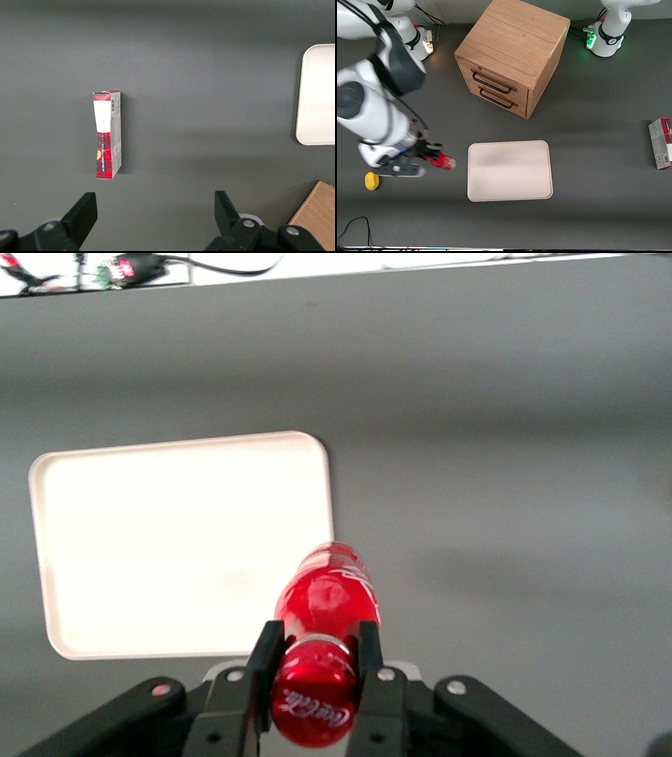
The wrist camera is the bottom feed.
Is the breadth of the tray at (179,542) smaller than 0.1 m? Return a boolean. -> false
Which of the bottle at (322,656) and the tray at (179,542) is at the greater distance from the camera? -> the tray
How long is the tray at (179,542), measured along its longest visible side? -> ~0.368 m
